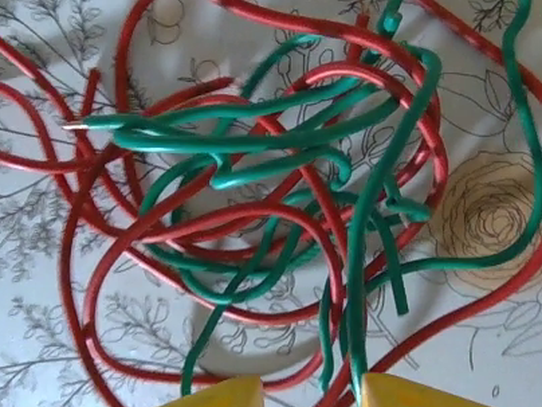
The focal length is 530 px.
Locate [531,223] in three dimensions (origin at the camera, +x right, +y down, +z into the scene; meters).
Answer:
(0.067, 0.005, 0.130)

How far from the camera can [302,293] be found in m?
0.149

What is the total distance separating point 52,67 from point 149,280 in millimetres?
67

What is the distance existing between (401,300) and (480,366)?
0.031m

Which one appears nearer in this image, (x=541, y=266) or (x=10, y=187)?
(x=541, y=266)

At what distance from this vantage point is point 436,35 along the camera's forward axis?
0.434ft

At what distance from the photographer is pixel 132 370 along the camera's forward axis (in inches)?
6.33

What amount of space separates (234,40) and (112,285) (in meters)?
0.080

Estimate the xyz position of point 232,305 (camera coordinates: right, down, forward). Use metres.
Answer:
(-0.011, 0.029, 0.152)

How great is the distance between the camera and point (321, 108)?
0.456 feet

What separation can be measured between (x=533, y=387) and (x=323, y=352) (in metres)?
0.059

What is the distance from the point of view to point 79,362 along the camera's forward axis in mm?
166

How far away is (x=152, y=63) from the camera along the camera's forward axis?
0.488ft

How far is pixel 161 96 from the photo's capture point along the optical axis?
0.490ft

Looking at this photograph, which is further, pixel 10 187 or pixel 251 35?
pixel 10 187

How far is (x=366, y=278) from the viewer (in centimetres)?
14.2

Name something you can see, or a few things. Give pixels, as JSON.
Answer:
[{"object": "cables", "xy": [275, 167]}]
